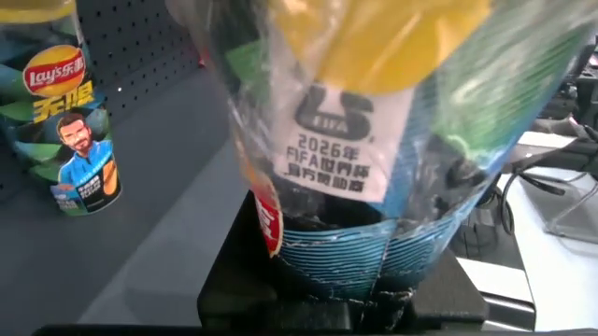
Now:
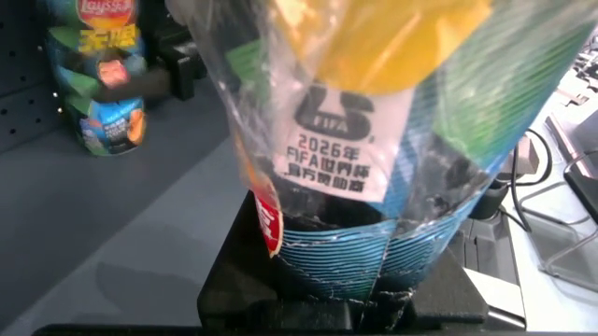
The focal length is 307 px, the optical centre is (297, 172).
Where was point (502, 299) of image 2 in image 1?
[506, 285]
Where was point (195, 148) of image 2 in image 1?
[178, 187]
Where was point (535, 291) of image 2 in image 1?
[542, 256]
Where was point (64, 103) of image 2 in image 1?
[29, 175]
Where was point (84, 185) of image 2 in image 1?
[68, 251]
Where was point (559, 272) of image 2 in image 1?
[564, 230]
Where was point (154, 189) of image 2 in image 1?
[141, 240]
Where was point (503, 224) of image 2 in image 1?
[500, 206]
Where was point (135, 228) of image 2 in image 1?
[126, 287]
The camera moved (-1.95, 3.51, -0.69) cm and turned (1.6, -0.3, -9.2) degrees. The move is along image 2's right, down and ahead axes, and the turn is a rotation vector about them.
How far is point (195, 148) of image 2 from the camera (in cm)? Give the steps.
In image 1: (178, 187)
Lens distortion: small
Without the rotation = (178, 187) rotated by (-1.6, 0.3, 9.2) degrees = (178, 176)
Disparity in y = 176 − 148 = 28 px
Pixels from centre = 176 − 172 = 4 px
Depth = (focal length × move down − pixels from centre × move ahead) ÷ disparity = (307 × 3.51 − 4 × (-0.69)) ÷ 28 = (1077.57 − (-2.76)) ÷ 28 = 1080.33 ÷ 28 = 38.6 cm
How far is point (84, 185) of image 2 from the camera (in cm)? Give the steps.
In image 1: (68, 251)
Lens distortion: small
Without the rotation = (68, 251) rotated by (-1.6, 0.3, 9.2) degrees = (59, 222)
Disparity in y = 222 − 185 = 37 px
Pixels from centre = 222 − 172 = 50 px
Depth = (focal length × move down − pixels from centre × move ahead) ÷ disparity = (307 × 3.51 − 50 × (-0.69)) ÷ 37 = (1077.57 − (-34.5)) ÷ 37 = 1112.07 ÷ 37 = 30.1 cm
